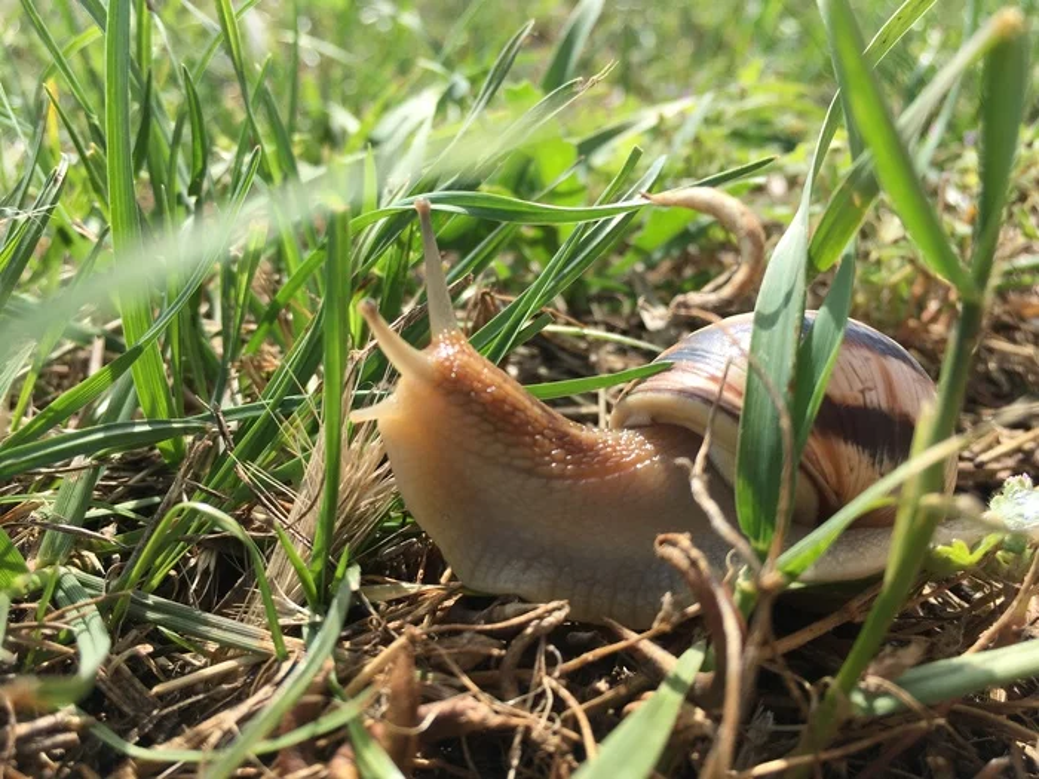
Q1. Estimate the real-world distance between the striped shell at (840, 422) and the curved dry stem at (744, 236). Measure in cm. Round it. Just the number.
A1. 3

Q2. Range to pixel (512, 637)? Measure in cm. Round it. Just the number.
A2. 15

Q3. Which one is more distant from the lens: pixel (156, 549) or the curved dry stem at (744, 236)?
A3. curved dry stem at (744, 236)

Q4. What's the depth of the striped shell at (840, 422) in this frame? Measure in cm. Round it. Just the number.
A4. 15

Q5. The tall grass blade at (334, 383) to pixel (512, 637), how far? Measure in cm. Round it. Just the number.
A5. 3

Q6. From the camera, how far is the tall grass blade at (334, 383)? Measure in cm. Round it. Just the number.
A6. 14

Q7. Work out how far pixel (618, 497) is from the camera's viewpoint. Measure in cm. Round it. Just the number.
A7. 16

